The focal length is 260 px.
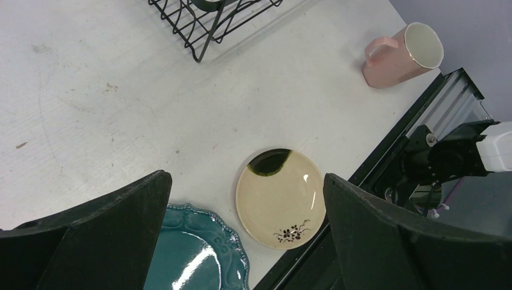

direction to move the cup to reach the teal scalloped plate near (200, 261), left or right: left
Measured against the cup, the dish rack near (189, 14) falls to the left in the image.
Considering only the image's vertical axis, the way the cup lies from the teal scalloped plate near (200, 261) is up.
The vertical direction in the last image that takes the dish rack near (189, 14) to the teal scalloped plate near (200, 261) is down.
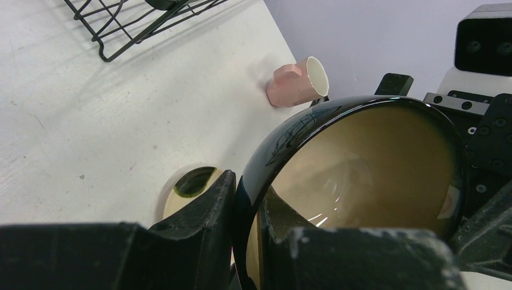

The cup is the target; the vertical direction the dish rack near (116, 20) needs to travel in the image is down.
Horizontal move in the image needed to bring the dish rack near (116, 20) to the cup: right.
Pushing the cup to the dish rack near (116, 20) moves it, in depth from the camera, closer
